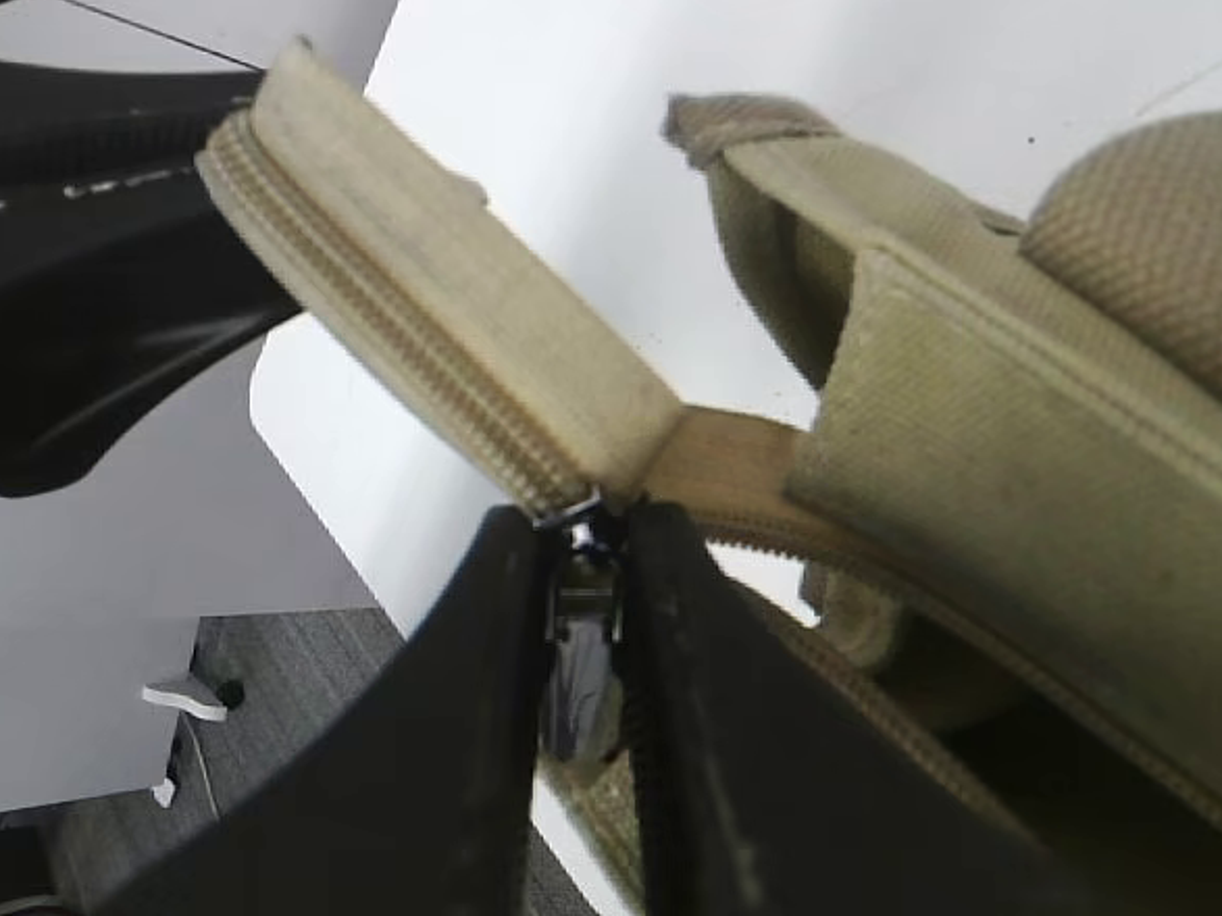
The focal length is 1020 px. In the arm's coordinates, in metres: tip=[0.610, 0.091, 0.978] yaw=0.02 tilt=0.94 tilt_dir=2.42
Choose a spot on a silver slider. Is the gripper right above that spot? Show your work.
Silver slider: pixel (586, 615)
Where the gripper would land: (1188, 551)
Error right in the image ≈ 0.012 m, after correcting for the viewing angle (in raw pixels, the point is left of the landing spot)
Error up in the image ≈ -0.001 m
Image right, in the arm's axes = (cos(yaw), sin(yaw)) = (cos(0.02), sin(0.02)) = (1.000, 0.020)
Image up, in the arm's axes = (-sin(yaw), cos(yaw)) = (-0.020, 1.000)
Move = error right × image right + error up × image up = 0.012 × (1.000, 0.020) + (-0.001) × (-0.020, 1.000) = (0.012, -0.001) m
Target = tip + move = (0.610, 0.091) + (0.012, -0.001) = (0.622, 0.090) m
Distance to move = √(0.012² + (-0.001)²) = 0.012 m
Lined up (within 0.02 m)? 0.012 < 0.02, so yes
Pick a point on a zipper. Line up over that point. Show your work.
Zipper: pixel (431, 344)
Where the gripper would land: (1188, 551)
Error right in the image ≈ -0.001 m
Error up in the image ≈ 0.027 m
Image right, in the arm's axes = (cos(yaw), sin(yaw)) = (cos(0.02), sin(0.02)) = (1.000, 0.020)
Image up, in the arm's axes = (-sin(yaw), cos(yaw)) = (-0.020, 1.000)
Move = error right × image right + error up × image up = -0.001 × (1.000, 0.020) + 0.027 × (-0.020, 1.000) = (-0.002, 0.027) m
Target = tip + move = (0.610, 0.091) + (-0.002, 0.027) = (0.608, 0.118) m
Distance to move = √((-0.002)² + 0.027²) = 0.027 m
Lined up before moving (within 0.02 m)? 0.027 ≥ 0.02, so no
